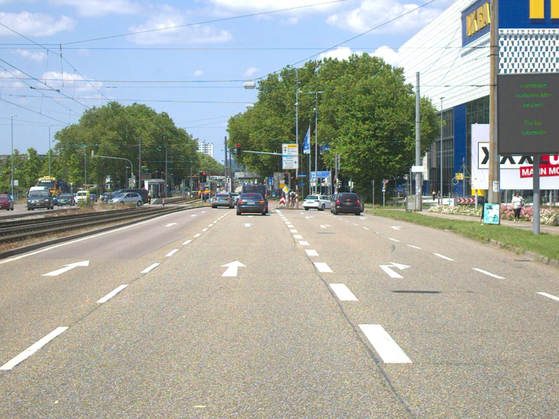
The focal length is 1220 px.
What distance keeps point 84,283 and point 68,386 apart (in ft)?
33.4

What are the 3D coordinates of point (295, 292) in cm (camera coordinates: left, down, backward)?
(-23, 121, -1782)

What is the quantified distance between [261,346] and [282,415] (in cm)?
351

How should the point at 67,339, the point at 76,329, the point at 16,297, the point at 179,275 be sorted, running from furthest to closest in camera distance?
the point at 179,275
the point at 16,297
the point at 76,329
the point at 67,339

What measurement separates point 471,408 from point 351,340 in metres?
3.76

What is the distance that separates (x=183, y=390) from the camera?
360 inches

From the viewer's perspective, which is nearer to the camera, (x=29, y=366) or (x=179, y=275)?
(x=29, y=366)

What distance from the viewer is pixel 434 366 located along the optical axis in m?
10.4

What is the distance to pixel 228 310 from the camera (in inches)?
594

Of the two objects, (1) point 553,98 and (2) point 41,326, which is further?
(1) point 553,98

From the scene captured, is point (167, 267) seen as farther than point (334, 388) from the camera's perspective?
Yes

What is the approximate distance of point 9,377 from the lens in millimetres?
9631

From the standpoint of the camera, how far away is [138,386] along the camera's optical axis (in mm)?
9280

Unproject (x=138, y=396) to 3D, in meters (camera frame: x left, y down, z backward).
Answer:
(1.02, 1.34, -8.86)

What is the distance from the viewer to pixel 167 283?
19.6m

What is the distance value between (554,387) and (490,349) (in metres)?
2.13

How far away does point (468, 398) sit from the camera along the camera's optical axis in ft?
29.0

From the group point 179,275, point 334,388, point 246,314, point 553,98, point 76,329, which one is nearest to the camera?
point 334,388

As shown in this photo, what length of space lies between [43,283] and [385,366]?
32.4 feet

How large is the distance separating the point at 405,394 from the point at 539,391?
1.03m

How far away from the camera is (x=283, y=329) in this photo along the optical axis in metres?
13.1

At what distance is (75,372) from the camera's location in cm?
1003

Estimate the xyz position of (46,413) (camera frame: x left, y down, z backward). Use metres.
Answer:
(1.58, 1.37, -8.27)
